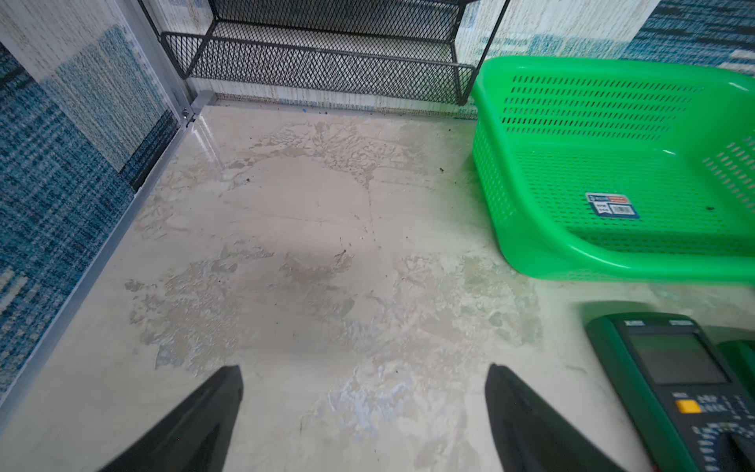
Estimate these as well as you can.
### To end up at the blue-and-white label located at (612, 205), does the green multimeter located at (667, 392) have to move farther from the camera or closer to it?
farther

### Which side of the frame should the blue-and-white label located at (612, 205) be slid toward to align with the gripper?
left

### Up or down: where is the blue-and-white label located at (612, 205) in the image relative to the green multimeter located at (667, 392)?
up

